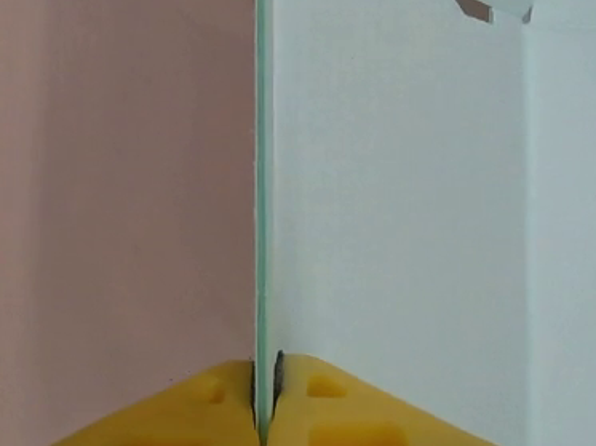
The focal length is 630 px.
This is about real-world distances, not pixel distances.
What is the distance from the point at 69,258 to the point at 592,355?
22.1 centimetres

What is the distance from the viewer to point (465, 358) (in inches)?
7.51

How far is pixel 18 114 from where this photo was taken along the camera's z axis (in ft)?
0.987

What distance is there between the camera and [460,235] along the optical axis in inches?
7.53

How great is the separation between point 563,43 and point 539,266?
72 mm

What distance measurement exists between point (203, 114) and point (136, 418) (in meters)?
0.211

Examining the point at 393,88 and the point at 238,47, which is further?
the point at 238,47

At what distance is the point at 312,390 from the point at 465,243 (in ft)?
0.390

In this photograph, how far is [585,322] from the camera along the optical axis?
0.679 feet

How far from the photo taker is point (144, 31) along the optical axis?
278 mm

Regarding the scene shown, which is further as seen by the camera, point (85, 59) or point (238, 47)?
point (85, 59)

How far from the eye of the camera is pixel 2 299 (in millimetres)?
309

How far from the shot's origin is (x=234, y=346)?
275 mm

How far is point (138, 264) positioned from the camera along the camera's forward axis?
0.286m

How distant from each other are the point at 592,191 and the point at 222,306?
0.151 m

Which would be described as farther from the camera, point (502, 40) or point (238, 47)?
point (238, 47)

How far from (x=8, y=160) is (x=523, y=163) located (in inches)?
9.41

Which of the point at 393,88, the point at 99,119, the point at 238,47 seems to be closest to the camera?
the point at 393,88

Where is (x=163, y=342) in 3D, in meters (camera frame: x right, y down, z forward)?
(-0.060, 0.053, 0.284)

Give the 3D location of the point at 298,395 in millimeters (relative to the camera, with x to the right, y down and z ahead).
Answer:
(0, 21, 81)

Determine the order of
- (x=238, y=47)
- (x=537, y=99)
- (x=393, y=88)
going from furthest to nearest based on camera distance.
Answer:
(x=238, y=47) → (x=537, y=99) → (x=393, y=88)

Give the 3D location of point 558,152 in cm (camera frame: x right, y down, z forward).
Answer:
(8.2, -2.3, 20.3)

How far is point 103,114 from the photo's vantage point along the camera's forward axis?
287 millimetres
